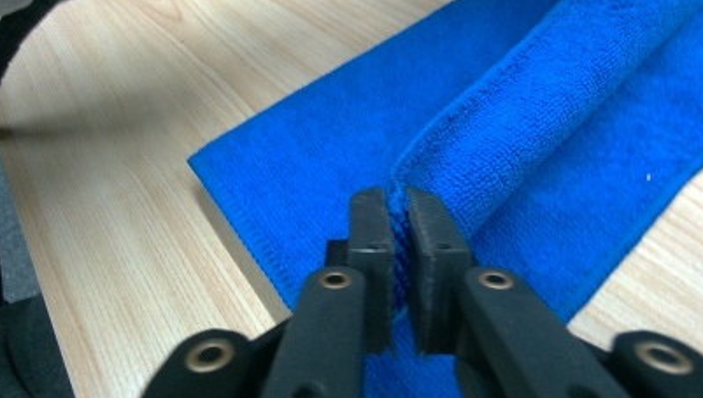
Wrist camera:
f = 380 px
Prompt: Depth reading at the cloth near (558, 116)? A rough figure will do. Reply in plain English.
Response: Looking through the camera, the cloth near (558, 116) is about 129 mm away.

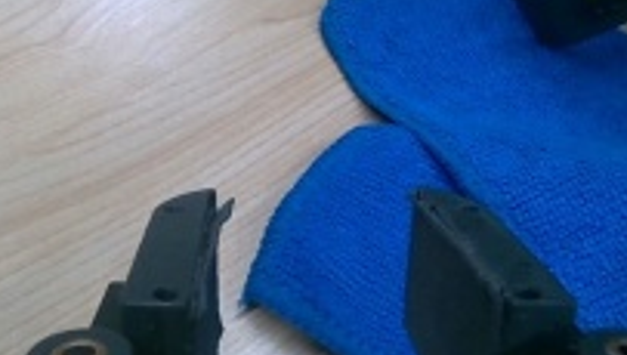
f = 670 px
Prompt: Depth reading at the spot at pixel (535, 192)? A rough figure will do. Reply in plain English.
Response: Looking through the camera, the spot at pixel (535, 192) is about 161 mm away.

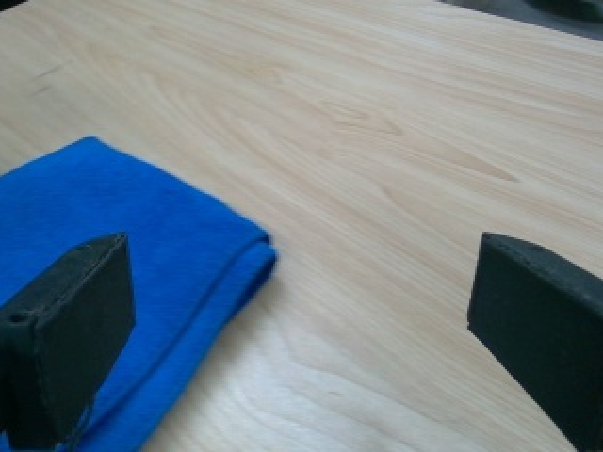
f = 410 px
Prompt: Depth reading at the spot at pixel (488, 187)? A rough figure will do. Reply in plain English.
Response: Looking through the camera, the spot at pixel (488, 187) is about 239 mm away.

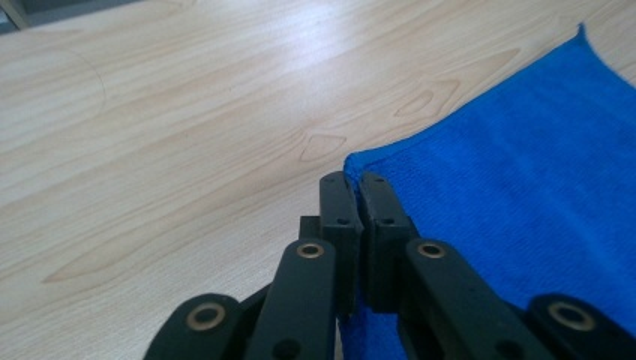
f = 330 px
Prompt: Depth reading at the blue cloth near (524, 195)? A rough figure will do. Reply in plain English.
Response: Looking through the camera, the blue cloth near (524, 195) is about 180 mm away.

